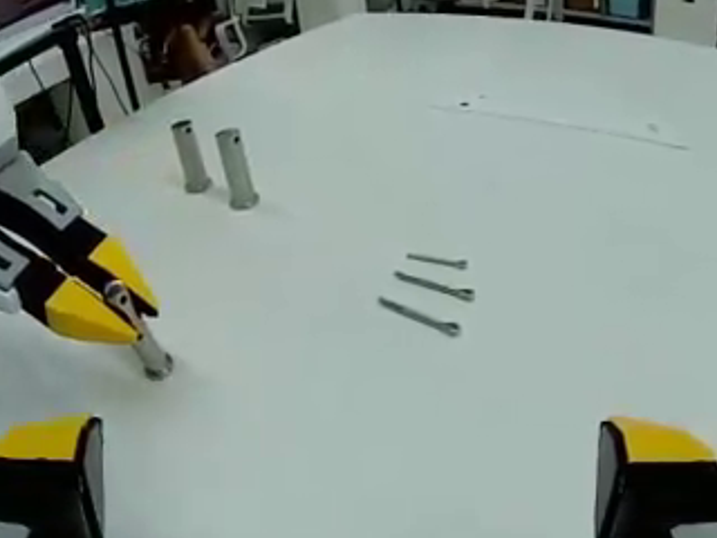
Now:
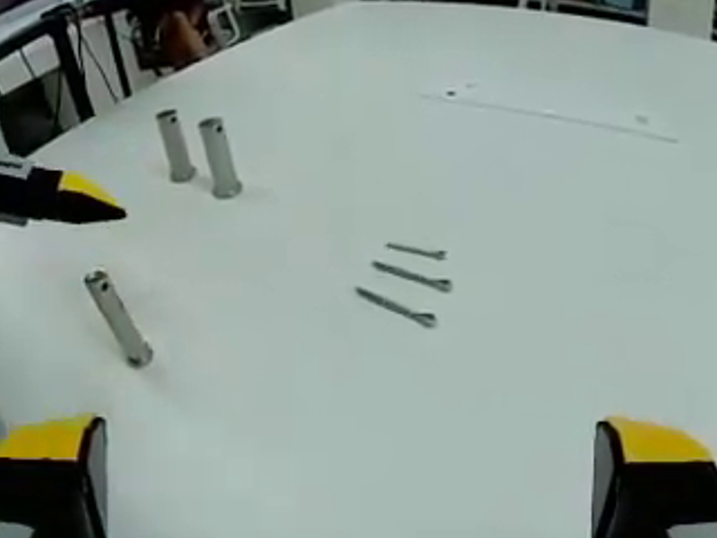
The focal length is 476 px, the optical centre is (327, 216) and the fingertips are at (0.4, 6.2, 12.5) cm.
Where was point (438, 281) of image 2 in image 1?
[460, 290]
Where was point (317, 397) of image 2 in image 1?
[339, 408]
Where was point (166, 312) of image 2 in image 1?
[186, 324]
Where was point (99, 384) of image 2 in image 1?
[115, 395]
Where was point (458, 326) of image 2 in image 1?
[477, 335]
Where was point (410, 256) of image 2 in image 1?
[432, 265]
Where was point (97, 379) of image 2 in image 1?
[113, 391]
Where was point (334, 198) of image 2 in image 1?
[352, 209]
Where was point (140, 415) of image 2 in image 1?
[154, 425]
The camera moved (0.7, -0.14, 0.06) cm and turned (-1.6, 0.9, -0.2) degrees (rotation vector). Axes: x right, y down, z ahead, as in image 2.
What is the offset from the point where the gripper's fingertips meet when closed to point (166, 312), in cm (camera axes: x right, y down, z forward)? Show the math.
Same point in image 1: (186, 324)
Lens distortion: too large to triangulate
Estimated depth ~ 28.3 cm
Right of the camera ~ -10.1 cm
Down from the camera ~ 6.1 cm
Offset = (right, down, depth) - fingertips = (-10.1, 6.1, 28.3) - (0.4, 6.2, 12.5) = (-10.5, -0.1, 15.8) cm
Between the fingers? no
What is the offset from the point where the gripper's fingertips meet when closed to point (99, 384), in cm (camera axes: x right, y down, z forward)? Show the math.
Same point in image 1: (115, 395)
Lens distortion: too large to triangulate
Estimated depth ~ 23.7 cm
Right of the camera ~ -13.0 cm
Down from the camera ~ 9.6 cm
Offset = (right, down, depth) - fingertips = (-13.0, 9.6, 23.7) - (0.4, 6.2, 12.5) = (-13.4, 3.4, 11.2) cm
Between the fingers? no
